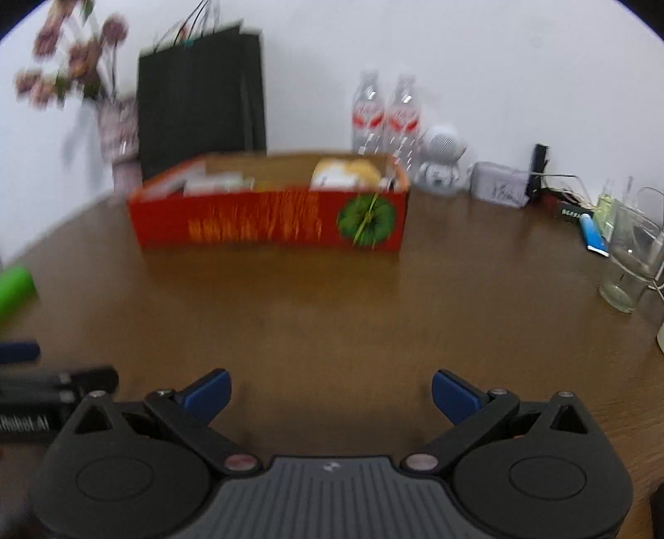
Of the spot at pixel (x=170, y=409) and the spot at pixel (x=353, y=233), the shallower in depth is the spot at pixel (x=170, y=409).
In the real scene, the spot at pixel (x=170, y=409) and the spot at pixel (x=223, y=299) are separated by 201 millimeters, point to point.
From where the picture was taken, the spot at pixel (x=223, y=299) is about 266 millimeters away.
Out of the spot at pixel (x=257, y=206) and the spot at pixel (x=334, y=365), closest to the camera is the spot at pixel (x=334, y=365).
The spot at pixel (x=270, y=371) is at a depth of 200 millimeters.
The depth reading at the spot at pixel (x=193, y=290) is 279 millimeters.
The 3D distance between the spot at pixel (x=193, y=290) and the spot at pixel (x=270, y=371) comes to 133 millimeters.
